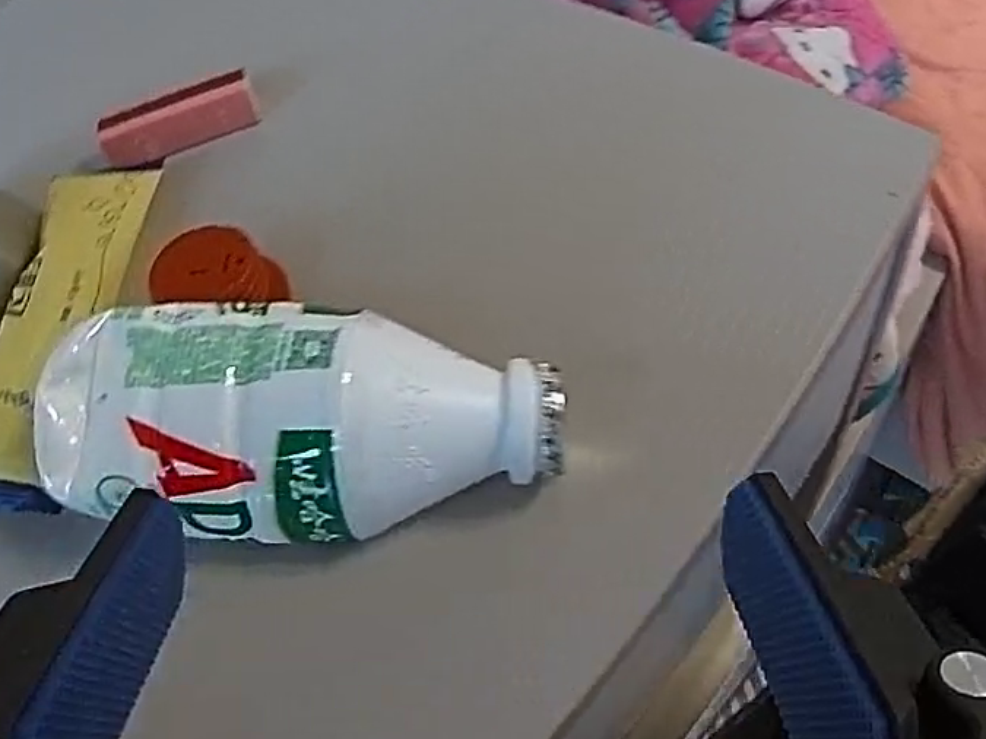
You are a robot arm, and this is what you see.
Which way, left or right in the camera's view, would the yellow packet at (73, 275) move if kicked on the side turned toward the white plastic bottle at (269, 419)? left
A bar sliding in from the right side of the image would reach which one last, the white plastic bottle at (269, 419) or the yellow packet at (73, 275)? the yellow packet
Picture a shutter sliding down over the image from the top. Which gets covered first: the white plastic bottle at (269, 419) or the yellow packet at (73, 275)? the yellow packet
